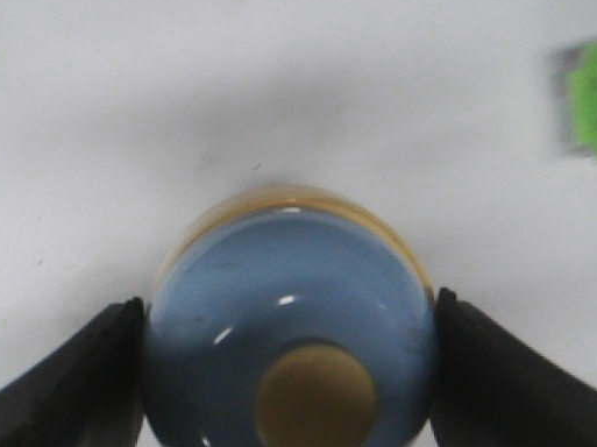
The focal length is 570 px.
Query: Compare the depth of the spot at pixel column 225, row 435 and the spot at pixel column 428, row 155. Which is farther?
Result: The spot at pixel column 428, row 155
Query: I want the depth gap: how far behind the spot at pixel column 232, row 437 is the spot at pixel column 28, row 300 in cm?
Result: 8.5 centimeters
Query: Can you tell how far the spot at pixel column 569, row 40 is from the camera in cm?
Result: 19.6 centimeters
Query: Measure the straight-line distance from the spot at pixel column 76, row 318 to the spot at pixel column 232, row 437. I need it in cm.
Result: 10.6 centimeters
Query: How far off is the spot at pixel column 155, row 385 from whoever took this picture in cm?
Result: 10.0 centimeters
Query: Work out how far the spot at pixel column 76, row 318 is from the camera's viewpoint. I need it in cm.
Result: 18.2 centimeters
